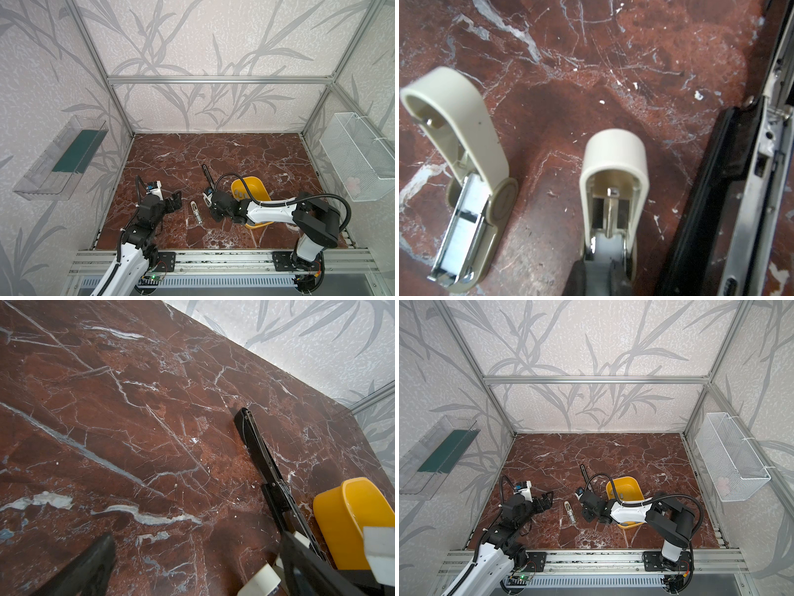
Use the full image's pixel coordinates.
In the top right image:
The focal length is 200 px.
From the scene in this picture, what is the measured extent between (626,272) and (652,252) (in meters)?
0.026

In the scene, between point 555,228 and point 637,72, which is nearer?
point 555,228

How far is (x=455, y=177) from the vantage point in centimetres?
10.5

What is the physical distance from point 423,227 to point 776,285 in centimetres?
21.1

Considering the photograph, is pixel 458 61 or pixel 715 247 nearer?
pixel 715 247

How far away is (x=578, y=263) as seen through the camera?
0.286 ft

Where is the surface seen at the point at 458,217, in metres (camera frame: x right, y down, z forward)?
(-0.075, 0.036, 0.108)

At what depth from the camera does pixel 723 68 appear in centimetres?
14.2

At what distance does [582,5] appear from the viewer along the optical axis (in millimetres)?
160

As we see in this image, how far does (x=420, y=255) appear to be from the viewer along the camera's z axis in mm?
122

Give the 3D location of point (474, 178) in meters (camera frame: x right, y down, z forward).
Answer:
(-0.067, 0.016, 0.110)

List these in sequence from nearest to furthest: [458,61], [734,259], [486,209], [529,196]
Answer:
[734,259] < [486,209] < [529,196] < [458,61]

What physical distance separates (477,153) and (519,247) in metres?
0.066

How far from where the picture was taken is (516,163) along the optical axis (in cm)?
13.3

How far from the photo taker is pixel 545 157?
0.436ft

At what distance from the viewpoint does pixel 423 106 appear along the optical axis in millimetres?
71

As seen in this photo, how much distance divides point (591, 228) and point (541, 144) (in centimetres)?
6.7
